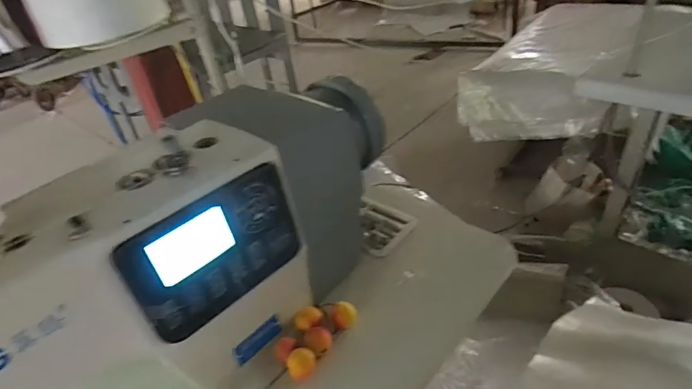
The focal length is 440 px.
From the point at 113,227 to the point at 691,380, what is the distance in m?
0.838

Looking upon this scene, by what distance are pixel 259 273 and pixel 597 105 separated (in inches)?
41.19

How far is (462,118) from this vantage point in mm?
1607

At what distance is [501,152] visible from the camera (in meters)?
1.725

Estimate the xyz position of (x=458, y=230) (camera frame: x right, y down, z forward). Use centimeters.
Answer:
(14.6, 4.7, 57.3)

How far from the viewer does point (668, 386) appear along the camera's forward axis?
2.237 ft

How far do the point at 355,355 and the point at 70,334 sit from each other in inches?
10.60

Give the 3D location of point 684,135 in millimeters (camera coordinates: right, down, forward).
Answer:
(1324, -230, 1730)

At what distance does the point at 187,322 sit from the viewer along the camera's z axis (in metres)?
0.361

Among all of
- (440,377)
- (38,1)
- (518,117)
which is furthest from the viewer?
(518,117)

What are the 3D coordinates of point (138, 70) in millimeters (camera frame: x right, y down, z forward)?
(-456, -272, 970)

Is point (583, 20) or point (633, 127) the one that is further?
point (583, 20)

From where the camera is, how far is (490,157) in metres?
1.766

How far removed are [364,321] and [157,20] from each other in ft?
1.561

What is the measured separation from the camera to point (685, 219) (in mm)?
1436

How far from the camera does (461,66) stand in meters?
2.125

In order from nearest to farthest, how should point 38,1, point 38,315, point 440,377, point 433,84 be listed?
point 38,315 → point 38,1 → point 440,377 → point 433,84

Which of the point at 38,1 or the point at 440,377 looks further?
the point at 440,377

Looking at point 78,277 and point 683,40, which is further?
point 683,40

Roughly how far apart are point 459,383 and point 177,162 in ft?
2.340

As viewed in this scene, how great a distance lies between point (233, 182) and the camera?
35.7cm

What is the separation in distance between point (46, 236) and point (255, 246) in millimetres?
154

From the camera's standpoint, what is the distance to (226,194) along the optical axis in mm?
355
